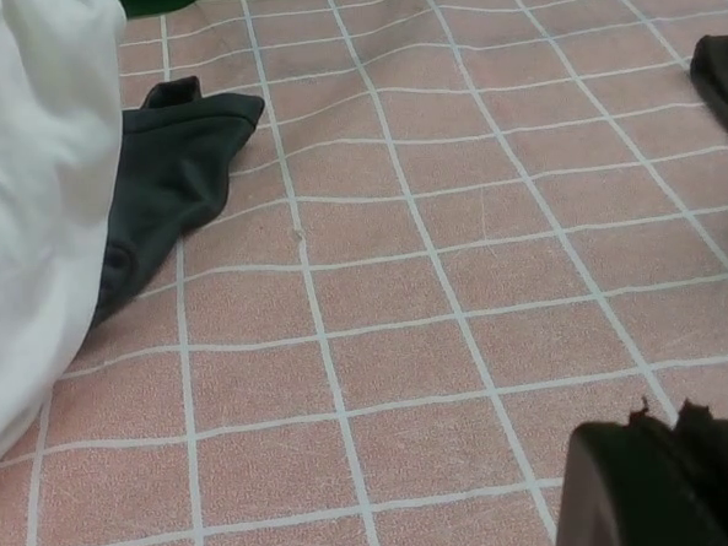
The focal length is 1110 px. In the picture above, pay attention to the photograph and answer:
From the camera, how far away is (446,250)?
419mm

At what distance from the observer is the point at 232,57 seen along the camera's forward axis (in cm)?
56.7

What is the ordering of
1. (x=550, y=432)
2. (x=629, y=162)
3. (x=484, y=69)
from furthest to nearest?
(x=484, y=69) → (x=629, y=162) → (x=550, y=432)

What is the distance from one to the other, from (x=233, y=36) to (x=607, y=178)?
230mm

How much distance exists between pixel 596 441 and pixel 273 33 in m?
0.499

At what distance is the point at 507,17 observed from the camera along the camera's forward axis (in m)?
0.580

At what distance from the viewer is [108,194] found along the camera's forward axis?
14.17 inches

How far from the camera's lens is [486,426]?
1.135ft

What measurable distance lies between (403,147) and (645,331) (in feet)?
0.480

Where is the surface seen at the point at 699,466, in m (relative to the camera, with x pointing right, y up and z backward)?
(0.031, -0.018, -0.108)

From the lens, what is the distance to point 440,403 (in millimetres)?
355

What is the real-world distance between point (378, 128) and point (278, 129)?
0.047 meters

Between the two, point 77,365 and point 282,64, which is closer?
point 77,365

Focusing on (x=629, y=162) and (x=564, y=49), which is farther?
(x=564, y=49)

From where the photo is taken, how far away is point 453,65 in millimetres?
537

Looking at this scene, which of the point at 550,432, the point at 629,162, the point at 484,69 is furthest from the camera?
the point at 484,69

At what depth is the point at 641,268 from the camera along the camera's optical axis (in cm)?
40.5

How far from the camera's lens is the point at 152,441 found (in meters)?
0.346

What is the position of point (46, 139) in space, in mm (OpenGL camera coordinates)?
(-96, 40, -326)

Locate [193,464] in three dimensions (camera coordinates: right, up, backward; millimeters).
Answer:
(-52, -59, -337)

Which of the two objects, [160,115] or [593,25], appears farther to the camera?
[593,25]

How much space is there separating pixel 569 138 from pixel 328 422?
7.62 inches

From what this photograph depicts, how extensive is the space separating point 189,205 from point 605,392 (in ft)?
0.573
